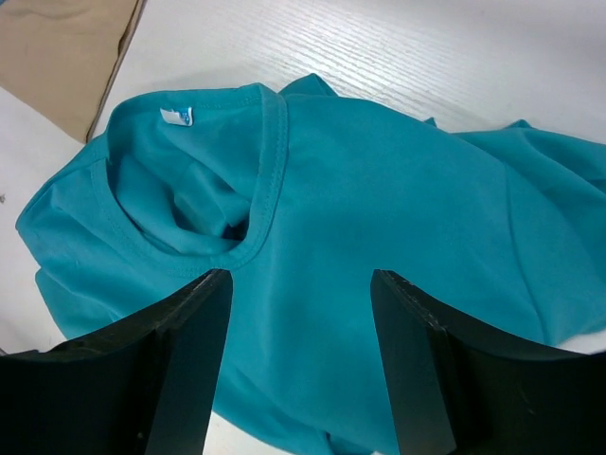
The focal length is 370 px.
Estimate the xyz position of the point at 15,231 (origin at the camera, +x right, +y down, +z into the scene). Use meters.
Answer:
(-0.269, 0.006, 0.349)

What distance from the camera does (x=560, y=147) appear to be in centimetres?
20.0

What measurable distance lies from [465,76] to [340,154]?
4.07 inches

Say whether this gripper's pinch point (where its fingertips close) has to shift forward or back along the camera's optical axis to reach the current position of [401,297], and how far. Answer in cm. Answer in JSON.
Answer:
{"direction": "back", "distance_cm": 4.2}

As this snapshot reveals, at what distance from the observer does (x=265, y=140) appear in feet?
0.647

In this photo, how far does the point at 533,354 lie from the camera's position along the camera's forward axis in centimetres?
6.1

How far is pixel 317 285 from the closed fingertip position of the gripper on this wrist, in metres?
0.056

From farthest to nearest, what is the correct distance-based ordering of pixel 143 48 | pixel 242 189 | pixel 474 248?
pixel 143 48, pixel 242 189, pixel 474 248

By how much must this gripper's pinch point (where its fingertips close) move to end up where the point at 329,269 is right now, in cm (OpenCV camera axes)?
(1.6, 0.3, 5.1)

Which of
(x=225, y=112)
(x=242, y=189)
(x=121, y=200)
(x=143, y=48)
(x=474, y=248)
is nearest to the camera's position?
(x=474, y=248)

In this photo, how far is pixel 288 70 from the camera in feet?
0.856

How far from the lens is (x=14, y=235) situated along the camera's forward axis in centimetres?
35.0

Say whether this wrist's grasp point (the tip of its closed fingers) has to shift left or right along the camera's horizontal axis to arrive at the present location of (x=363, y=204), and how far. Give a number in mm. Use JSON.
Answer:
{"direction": "right", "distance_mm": 32}

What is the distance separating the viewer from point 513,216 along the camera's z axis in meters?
0.183

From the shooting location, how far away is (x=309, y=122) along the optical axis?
0.198 m

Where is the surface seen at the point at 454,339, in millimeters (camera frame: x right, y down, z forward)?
(32, 23, 76)

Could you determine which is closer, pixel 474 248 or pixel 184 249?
pixel 474 248

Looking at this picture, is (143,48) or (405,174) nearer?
(405,174)

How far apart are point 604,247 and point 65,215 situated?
355 mm

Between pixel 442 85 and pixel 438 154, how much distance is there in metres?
0.069

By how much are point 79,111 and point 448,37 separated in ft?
0.966

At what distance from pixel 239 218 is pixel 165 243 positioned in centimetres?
6.7

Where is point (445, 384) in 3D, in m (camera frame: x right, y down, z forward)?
(0.029, 0.032, 0.074)

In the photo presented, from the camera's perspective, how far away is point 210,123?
0.251 m

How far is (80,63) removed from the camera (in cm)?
31.0

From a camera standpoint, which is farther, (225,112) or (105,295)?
(105,295)

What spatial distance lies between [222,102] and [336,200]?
4.38 inches
